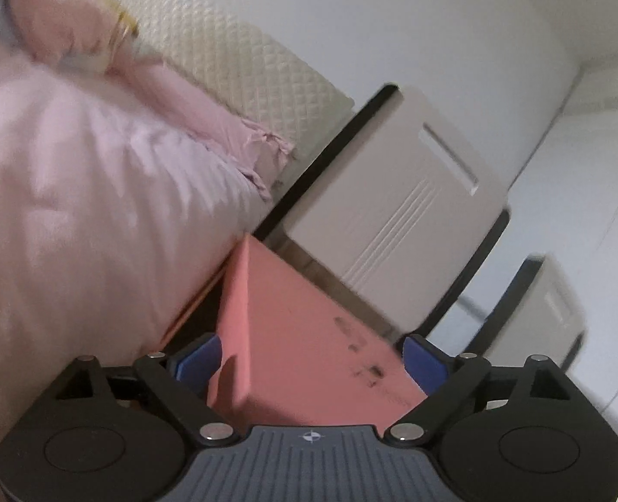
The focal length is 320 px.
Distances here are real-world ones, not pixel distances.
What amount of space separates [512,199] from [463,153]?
1.09 metres

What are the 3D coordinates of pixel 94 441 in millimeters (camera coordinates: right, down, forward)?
(-44, 39, 47)

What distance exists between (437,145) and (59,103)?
538 millimetres

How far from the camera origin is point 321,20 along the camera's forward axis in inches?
46.50

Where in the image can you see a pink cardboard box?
[297,342]

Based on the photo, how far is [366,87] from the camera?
1.26 metres

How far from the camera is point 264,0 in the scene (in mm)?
1135

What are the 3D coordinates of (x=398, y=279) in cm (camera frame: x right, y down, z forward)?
(14.5, 4.5, 51.1)

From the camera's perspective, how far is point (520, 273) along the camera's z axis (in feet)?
1.84

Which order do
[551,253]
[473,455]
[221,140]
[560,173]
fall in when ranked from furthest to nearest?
1. [560,173]
2. [551,253]
3. [221,140]
4. [473,455]

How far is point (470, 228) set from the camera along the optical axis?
517mm

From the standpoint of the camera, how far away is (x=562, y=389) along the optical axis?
0.07 meters

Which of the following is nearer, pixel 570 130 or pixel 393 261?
pixel 393 261

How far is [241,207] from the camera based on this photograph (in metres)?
0.49

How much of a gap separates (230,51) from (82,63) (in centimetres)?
79.2

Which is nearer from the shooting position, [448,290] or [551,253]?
[448,290]

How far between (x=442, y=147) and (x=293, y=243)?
30.7 cm

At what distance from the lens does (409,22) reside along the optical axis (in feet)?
3.97

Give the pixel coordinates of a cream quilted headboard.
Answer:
[246,61]
